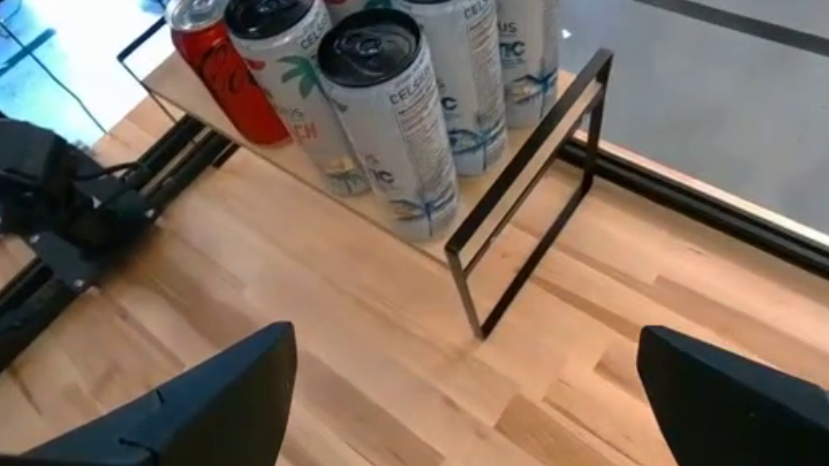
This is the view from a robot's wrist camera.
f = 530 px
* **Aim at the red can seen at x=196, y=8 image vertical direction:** Up
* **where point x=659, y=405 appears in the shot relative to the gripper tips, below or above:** Below
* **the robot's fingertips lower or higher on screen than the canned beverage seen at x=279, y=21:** Lower
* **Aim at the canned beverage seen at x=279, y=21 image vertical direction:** Up
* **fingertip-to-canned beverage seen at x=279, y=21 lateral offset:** 9.5 cm to the left
